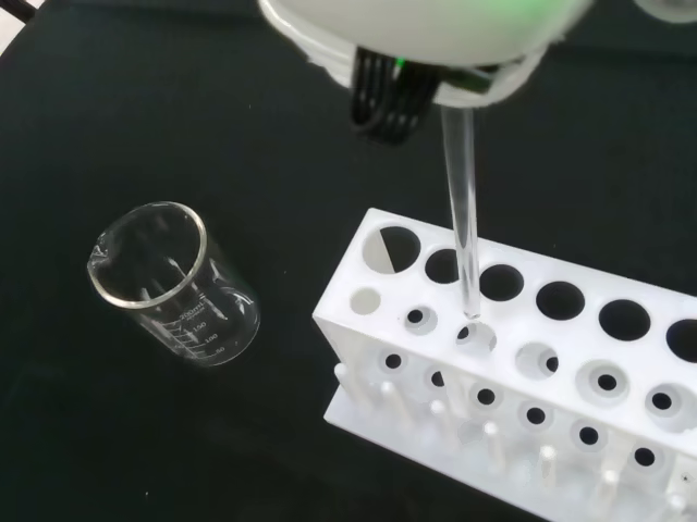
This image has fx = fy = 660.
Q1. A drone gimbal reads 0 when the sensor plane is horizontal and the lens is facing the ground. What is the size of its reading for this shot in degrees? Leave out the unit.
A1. 33

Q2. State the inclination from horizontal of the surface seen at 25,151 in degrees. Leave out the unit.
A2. 0

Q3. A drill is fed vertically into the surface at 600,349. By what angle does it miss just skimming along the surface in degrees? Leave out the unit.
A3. 87

